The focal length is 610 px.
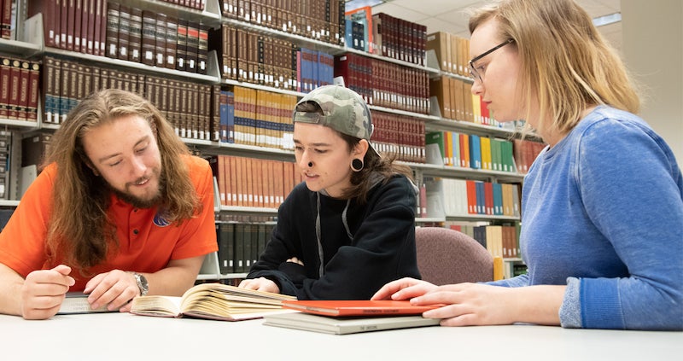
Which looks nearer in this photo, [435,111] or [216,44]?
[216,44]

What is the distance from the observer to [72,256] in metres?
1.67

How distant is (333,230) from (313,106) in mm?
360

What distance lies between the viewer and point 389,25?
4734 millimetres

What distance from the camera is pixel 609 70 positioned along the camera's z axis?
108 cm

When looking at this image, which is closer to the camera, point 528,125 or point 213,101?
point 528,125

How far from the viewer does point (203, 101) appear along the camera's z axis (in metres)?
3.63

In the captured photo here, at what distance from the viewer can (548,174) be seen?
1104 mm

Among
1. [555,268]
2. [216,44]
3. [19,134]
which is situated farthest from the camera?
[216,44]

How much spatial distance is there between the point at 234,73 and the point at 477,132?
107 inches

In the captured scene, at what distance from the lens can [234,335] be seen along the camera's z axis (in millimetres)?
949

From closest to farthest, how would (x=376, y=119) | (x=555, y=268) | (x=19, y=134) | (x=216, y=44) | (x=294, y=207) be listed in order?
(x=555, y=268), (x=294, y=207), (x=19, y=134), (x=216, y=44), (x=376, y=119)

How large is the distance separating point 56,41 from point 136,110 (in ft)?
5.34

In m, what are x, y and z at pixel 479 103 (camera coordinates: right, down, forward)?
(1.21, -0.67, 5.39)

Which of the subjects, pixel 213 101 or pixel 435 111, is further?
pixel 435 111

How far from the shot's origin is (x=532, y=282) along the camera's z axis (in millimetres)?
1119

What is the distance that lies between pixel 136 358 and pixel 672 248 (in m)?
0.74

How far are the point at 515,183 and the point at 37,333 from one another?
16.9 ft

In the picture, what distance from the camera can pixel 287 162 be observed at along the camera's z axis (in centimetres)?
403

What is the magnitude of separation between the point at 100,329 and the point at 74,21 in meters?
2.52

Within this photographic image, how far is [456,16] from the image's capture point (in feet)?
21.7

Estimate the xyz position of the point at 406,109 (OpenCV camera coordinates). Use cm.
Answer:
(51, -55, 477)

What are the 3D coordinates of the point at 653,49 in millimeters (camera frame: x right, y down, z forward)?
(2052, -859, 4039)
